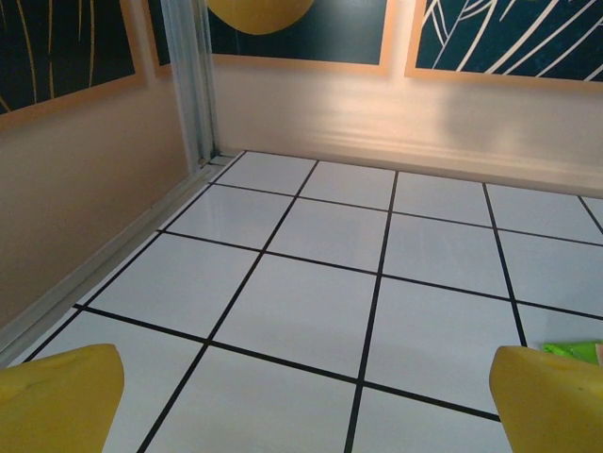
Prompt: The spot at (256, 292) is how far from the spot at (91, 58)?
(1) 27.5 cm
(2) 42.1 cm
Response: (1) 27.5 cm

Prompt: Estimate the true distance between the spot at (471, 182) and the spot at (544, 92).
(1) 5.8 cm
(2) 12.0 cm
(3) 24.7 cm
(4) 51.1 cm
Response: (2) 12.0 cm

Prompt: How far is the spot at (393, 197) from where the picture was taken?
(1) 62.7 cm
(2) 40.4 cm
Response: (2) 40.4 cm

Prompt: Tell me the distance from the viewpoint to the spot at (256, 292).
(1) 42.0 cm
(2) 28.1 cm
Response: (2) 28.1 cm

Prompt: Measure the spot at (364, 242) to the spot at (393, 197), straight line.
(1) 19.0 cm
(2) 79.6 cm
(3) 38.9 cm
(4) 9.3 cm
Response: (4) 9.3 cm

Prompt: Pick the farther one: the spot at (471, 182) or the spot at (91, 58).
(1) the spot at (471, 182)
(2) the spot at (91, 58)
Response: (1) the spot at (471, 182)

